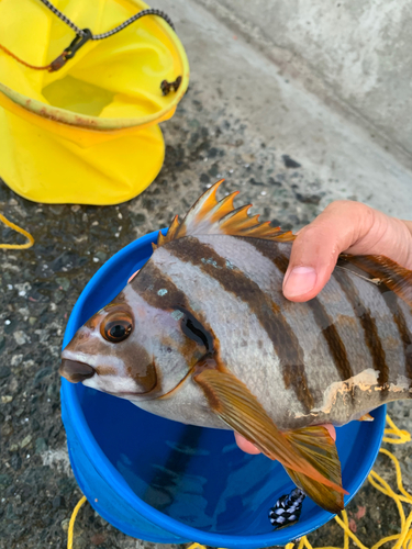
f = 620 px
Prompt: Estimate the blue plastic bucket at <182, 456>'s real width, not how big it looks in the image. Give it in inches.
Response: 8.4 inches

Prompt: I want to know how far the blue plastic bucket at <182, 456> is from the camera. Give it in inches.
Response: 17.6 inches

